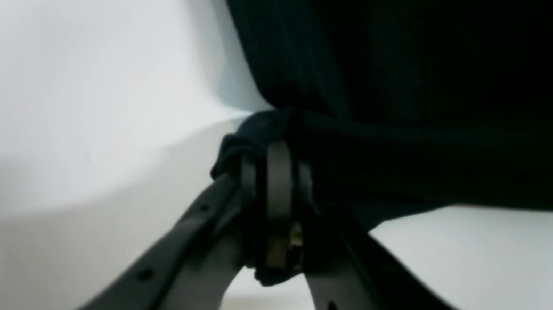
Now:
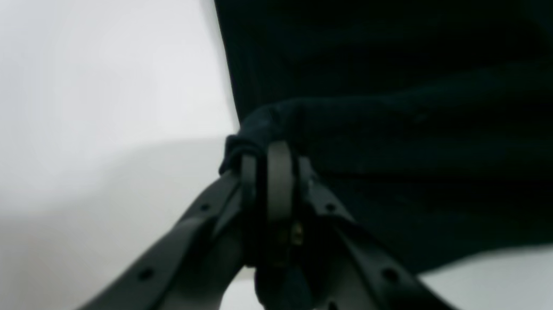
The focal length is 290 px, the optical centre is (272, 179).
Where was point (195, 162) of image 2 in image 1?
[101, 63]
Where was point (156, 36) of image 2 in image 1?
out of view
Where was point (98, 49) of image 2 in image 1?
out of view
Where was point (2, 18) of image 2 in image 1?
out of view
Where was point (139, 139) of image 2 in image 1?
[14, 37]
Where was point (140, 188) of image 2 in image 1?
[34, 115]
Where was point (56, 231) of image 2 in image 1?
out of view
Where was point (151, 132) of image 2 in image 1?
[28, 22]
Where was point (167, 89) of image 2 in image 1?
out of view
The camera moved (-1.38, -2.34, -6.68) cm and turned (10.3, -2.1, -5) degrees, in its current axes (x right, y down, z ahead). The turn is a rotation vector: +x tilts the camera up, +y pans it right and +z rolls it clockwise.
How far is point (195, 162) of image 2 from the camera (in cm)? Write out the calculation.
In image 1: (101, 63)
Lens distortion: small
Corrected for the turn = (101, 63) rotated by (-10.3, 2.1, 5) degrees = (132, 109)
Shift in x = 132 - 195 = -63 px
Pixels from centre = 132 - 272 = -140 px
Depth = (focal length · move right - pixels from centre · move ahead) / shift = (290 · (-1.38) - (-140) · (-6.68)) / (-63) = (-400.2 - 935.2) / (-63) = -1335.4 / (-63) = 21.2 cm
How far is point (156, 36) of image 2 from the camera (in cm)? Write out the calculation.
In image 1: out of view, so can't triangulate
Depth by eye ≈ 21.2 cm
